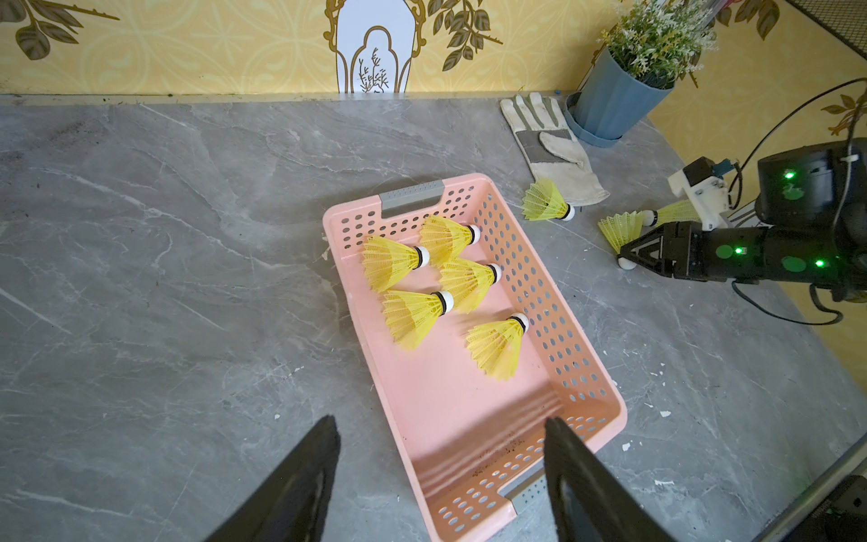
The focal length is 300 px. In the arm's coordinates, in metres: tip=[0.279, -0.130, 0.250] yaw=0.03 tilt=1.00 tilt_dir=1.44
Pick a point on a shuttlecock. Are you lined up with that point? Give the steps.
Shuttlecock: pixel (389, 260)
Spot straight below the gripper: (378, 441)
Offset right in the picture ≈ -0.006 m (measured in the arm's xy plane; from this camera angle, the point appears right of the landing spot)
Offset up in the picture ≈ 0.165 m
Picture right, in the arm's axes = (cos(yaw), sin(yaw)) = (cos(0.03), sin(0.03)) = (1.000, 0.030)
Picture up, in the arm's axes = (-sin(yaw), cos(yaw)) = (-0.030, 1.000)
Move = offset right * picture right + offset up * picture up = -0.006 * (1.000, 0.030) + 0.165 * (-0.030, 1.000) = (-0.011, 0.165) m
Target = tip + move = (0.279, -0.130) + (-0.011, 0.165) = (0.268, 0.035) m
Distance to move = sqrt((-0.011)^2 + 0.165^2) = 0.165 m
Lined up (within 0.02 m)? 0.165 >= 0.02, so no
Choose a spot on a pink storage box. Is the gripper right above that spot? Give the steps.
Pink storage box: pixel (465, 422)
Spot straight below the gripper: (378, 441)
Offset right in the picture ≈ 0.093 m
Offset up in the picture ≈ 0.016 m
Picture right, in the arm's axes = (cos(yaw), sin(yaw)) = (cos(0.03), sin(0.03)) = (1.000, 0.030)
Picture up, in the arm's axes = (-sin(yaw), cos(yaw)) = (-0.030, 1.000)
Move = offset right * picture right + offset up * picture up = 0.093 * (1.000, 0.030) + 0.016 * (-0.030, 1.000) = (0.093, 0.019) m
Target = tip + move = (0.279, -0.130) + (0.093, 0.019) = (0.372, -0.111) m
Distance to move = sqrt(0.093^2 + 0.019^2) = 0.095 m
Lined up (within 0.02 m)? 0.095 >= 0.02, so no
